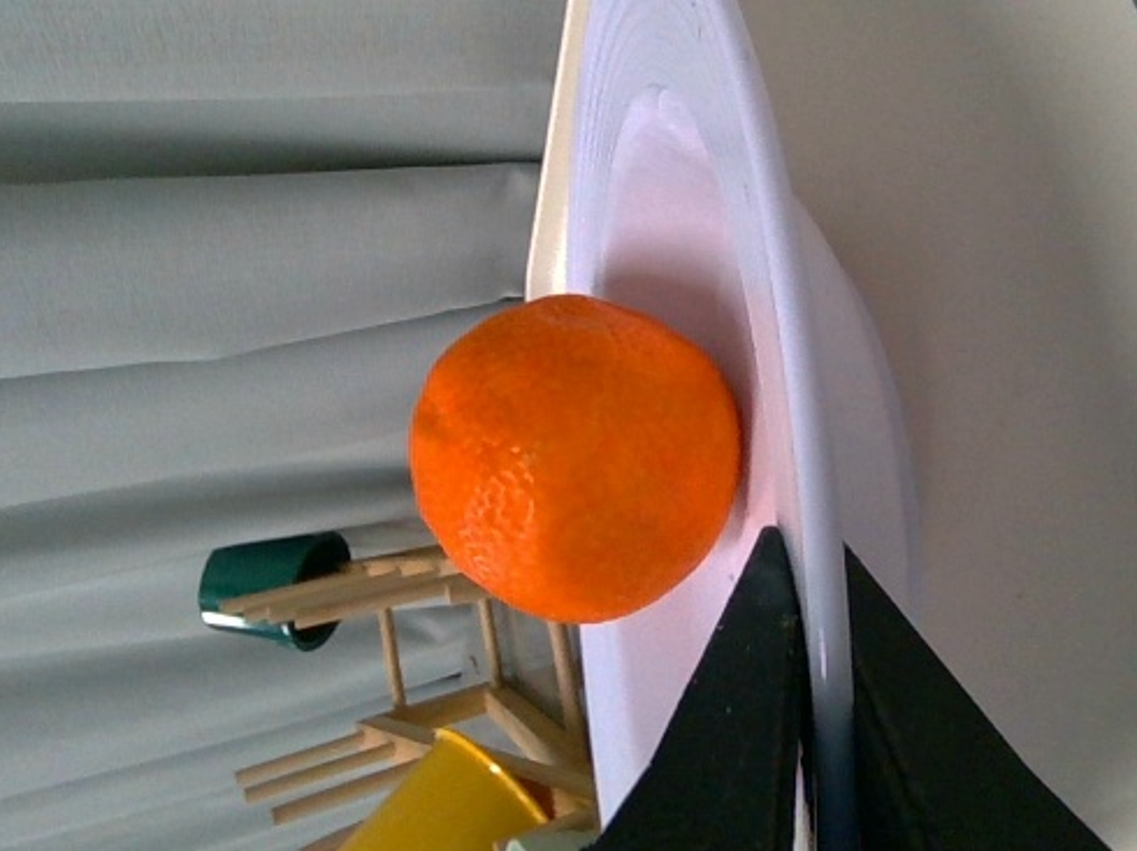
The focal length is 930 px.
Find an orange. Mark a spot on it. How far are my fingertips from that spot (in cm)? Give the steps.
Where the fingertips would meet: at (770, 552), depth ~ 10.0 cm
Orange: at (574, 444), depth ~ 14.8 cm
Forward = object depth - fingertip depth = 14.8 - 10.0 = 4.8 cm
Right of the fingertips ~ -2.8 cm
Down from the fingertips ~ -0.7 cm
Total distance = sqrt(forward**2 + right**2 + down**2) = sqrt(4.8**2 + (-2.8)**2 + (-0.7)**2) = 5.6 cm
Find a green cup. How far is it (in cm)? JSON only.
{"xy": [249, 566], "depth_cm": 55.4}
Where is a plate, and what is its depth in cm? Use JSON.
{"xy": [688, 228], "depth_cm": 19.3}
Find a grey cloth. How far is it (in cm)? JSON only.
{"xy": [261, 8], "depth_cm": 26.5}
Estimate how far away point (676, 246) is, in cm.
19.9
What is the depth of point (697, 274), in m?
0.193
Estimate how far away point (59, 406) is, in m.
0.383
